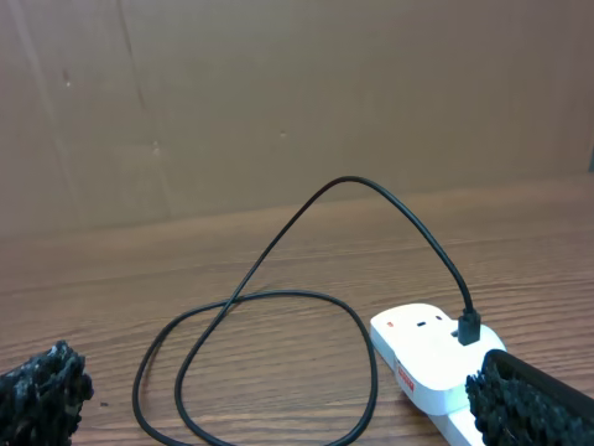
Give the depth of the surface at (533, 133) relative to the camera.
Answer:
24.5 in
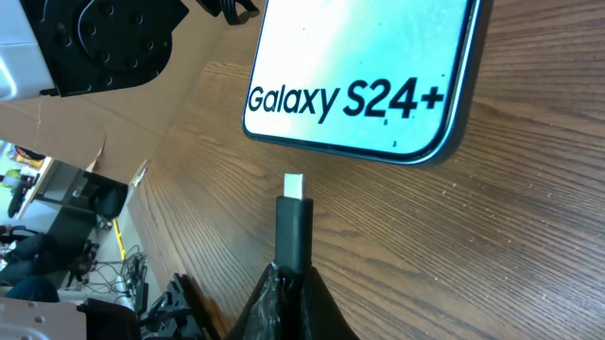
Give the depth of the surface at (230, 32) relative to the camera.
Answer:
30.2 in
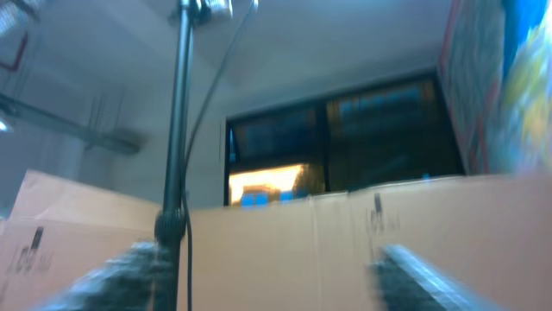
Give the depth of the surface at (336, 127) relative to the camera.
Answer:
116.8 in
